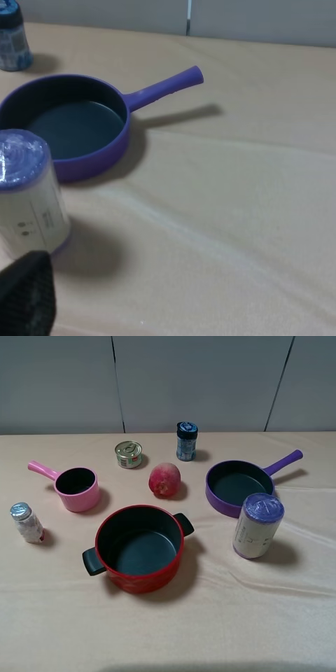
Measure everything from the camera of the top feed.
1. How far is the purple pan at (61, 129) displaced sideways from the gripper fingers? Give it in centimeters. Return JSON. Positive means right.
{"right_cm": -16.5}
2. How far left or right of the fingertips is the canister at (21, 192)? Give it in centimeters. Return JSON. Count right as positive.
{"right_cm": -13.6}
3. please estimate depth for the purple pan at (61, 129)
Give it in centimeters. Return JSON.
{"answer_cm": 49.8}
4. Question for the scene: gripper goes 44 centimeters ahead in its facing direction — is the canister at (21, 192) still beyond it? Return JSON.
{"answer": false}
